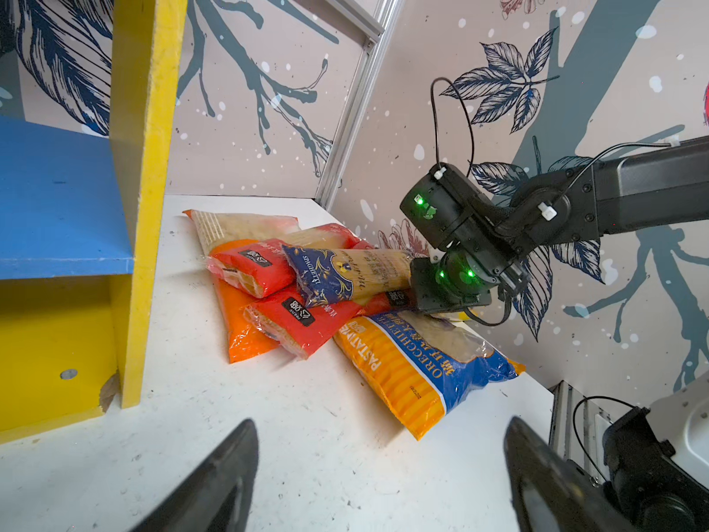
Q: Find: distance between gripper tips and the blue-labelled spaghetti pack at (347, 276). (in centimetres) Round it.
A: About 31cm.
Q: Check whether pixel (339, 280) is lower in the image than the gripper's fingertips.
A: No.
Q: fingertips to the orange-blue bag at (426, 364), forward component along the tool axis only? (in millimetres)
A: The orange-blue bag at (426, 364): 214mm.
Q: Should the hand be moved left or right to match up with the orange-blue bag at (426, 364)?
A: Looks like right.
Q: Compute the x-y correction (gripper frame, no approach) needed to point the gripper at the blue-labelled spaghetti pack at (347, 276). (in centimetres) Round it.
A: The gripper should go 4cm to the left and 11cm down.
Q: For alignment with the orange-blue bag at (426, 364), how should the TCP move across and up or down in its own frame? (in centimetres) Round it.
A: The in-plane displacement from the gripper axis to the orange-blue bag at (426, 364) amounts to 6cm to the right and 19cm down.
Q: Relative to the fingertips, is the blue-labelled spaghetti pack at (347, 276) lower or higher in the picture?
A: The blue-labelled spaghetti pack at (347, 276) is higher in the picture.
